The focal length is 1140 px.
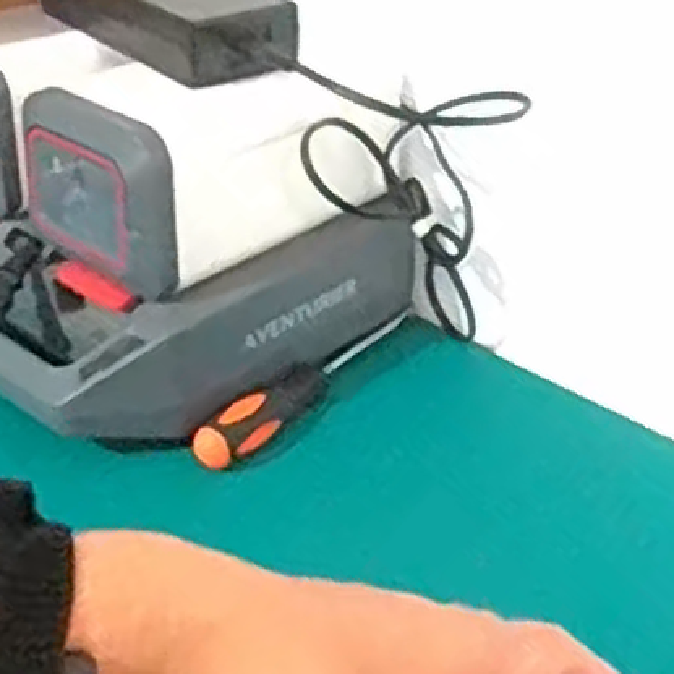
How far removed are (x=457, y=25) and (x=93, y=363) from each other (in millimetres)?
1064

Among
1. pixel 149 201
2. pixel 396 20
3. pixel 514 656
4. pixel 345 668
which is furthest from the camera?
pixel 396 20

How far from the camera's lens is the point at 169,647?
27.7 cm

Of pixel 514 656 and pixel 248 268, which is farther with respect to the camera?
pixel 248 268

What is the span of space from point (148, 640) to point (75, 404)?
12.52 inches

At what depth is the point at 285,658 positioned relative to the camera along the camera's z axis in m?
0.280

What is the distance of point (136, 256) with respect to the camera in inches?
22.64

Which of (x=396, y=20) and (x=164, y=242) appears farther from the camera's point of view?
(x=396, y=20)

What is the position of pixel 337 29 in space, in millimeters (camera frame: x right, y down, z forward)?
(1, -399, 1460)

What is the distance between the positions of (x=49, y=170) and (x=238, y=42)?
12.0 cm

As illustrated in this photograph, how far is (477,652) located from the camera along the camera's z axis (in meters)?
0.324

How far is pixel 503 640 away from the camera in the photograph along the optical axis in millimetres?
334

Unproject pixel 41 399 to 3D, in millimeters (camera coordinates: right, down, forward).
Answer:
(-149, 31, 587)

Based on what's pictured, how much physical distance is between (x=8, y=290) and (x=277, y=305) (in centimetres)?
14.7

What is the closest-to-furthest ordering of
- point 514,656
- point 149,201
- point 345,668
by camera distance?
point 345,668, point 514,656, point 149,201

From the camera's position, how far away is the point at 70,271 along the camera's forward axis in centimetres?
64.2

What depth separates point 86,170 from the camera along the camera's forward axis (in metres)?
0.575

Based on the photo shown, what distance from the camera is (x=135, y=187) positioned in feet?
1.832

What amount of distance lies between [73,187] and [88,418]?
0.119 metres

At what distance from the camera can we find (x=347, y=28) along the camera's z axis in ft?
4.884

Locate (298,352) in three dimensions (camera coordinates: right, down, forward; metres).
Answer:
(-0.021, 0.008, 0.650)

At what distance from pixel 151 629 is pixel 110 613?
1.0 cm
